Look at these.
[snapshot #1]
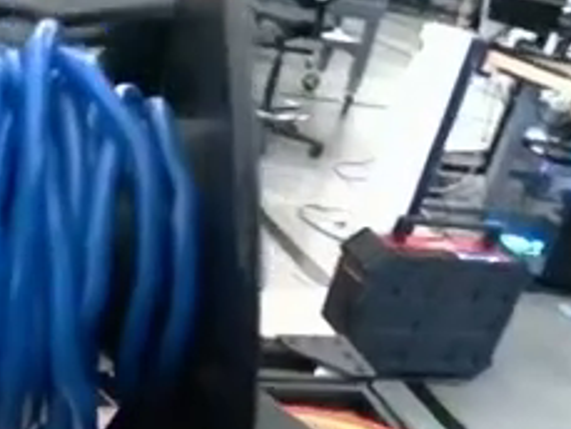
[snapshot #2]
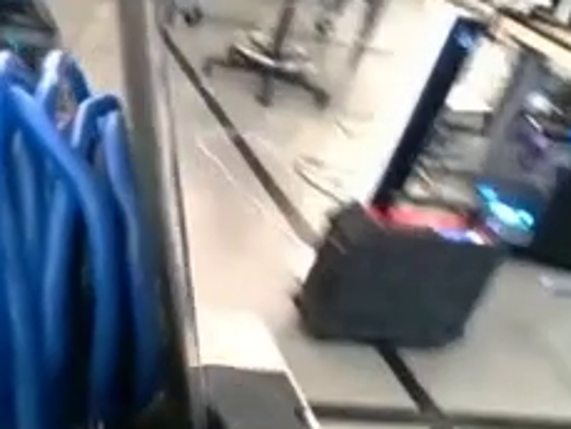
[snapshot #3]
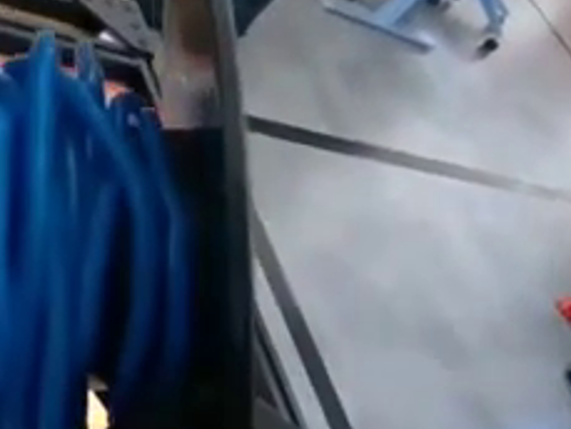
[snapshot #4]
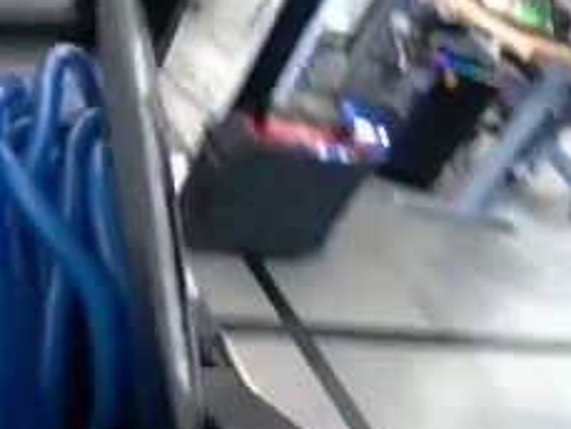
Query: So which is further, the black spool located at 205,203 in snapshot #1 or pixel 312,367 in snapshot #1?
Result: Pixel 312,367 in snapshot #1
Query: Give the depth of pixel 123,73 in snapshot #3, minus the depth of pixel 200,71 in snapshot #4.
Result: -2925 millimeters
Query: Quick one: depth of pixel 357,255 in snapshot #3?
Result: 2284 millimeters
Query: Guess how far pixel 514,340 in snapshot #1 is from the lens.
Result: 2854 millimeters
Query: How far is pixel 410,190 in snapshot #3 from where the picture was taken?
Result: 2733 millimeters
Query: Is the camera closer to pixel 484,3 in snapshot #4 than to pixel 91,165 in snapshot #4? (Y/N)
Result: N
